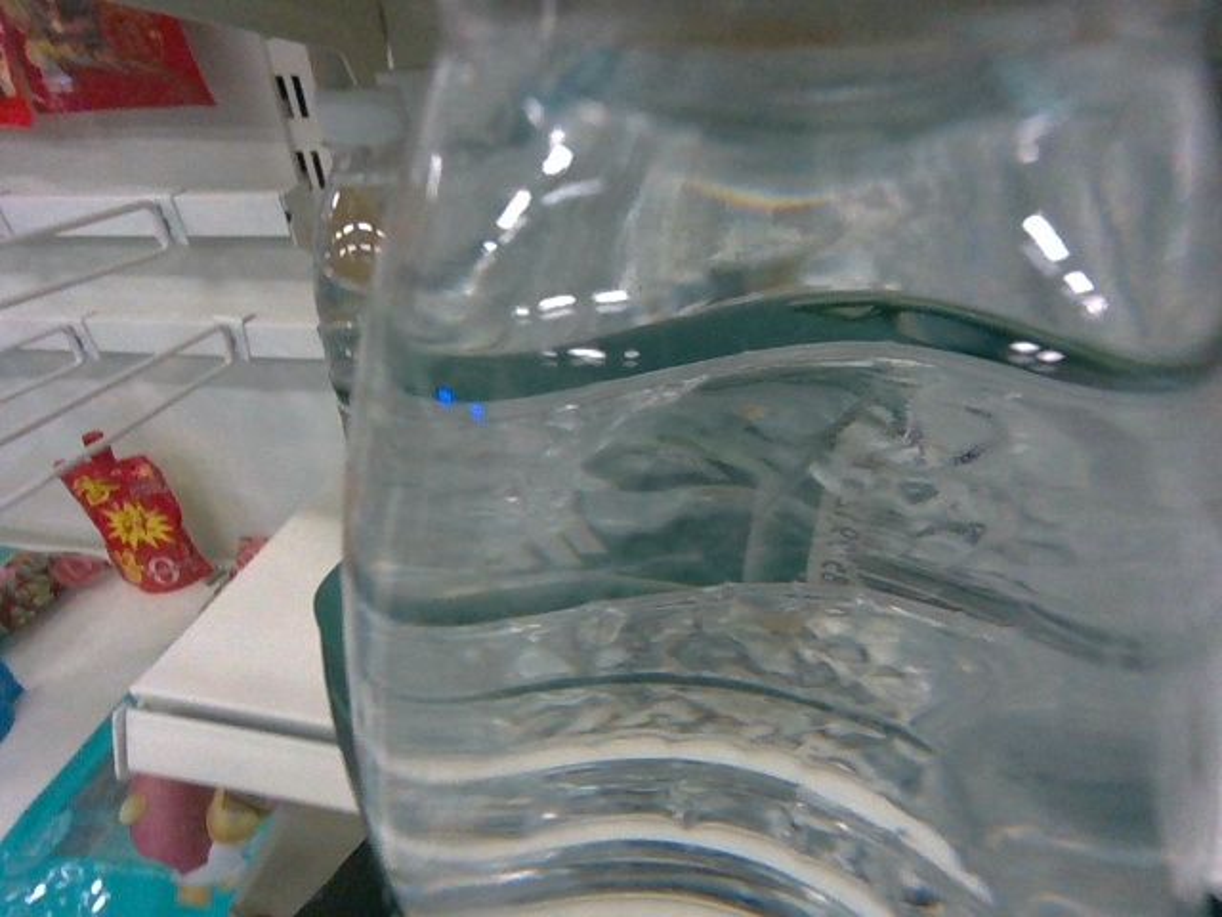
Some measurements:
Query: how far is it the red pouch at column 125, row 495 to the bottle at column 363, row 123
(A) 0.275 metres
(B) 0.588 metres
Result: B
Query: What depth would a depth sensor at the camera report for the bottle at column 363, row 123?
(A) 0.267 metres
(B) 0.416 metres
Result: A
Query: How much length does the red pouch at column 125, row 495 have?
(A) 0.297 metres
(B) 0.579 metres
(C) 0.152 metres
Result: C
